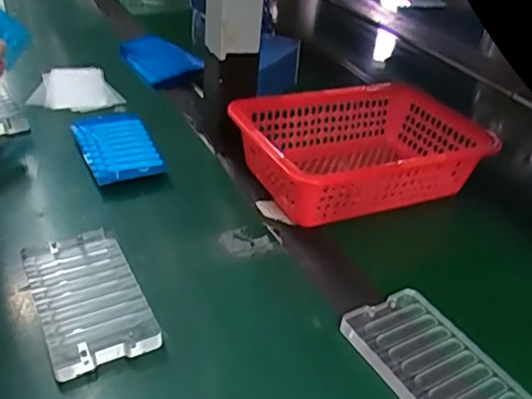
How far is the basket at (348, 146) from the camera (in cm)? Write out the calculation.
Edges: (247, 166), (499, 139)
True size ≈ 24.4 cm
Size in pixels = √((499 - 247)² + (166 - 139)²) = 253 px
Focal length ≈ 560 px
Depth = focal length × true size / size in pixels = 560 × 24.4 / 253 = 54.0 cm
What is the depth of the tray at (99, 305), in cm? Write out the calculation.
Edges: (74, 236), (110, 362)
True size ≈ 9.1 cm
Size in pixels = √((110 - 74)² + (362 - 236)²) = 131 px
Depth = focal length × true size / size in pixels = 560 × 9.1 / 131 = 38.9 cm
